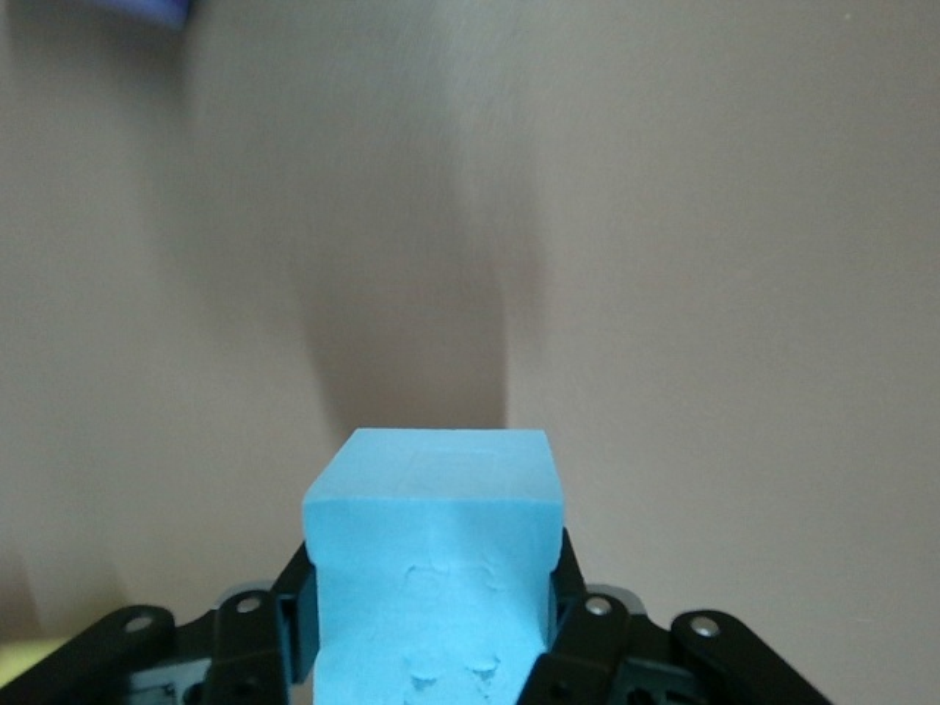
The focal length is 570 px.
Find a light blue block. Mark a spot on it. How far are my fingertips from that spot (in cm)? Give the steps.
Where the fingertips would meet: at (438, 574), depth ≈ 16.4 cm
Light blue block: at (432, 528), depth ≈ 13.0 cm
Ahead = object depth - fingertip depth = 13.0 - 16.4 = -3.4 cm
Right of the fingertips ≈ 0.1 cm
Down from the fingertips ≈ -2.3 cm
Total distance = √(ahead² + right² + down²) = √((-3.4)² + 0.1² + (-2.3)²) = 4.1 cm
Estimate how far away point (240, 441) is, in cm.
22.6
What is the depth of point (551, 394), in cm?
22.9
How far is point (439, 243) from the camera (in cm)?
21.6
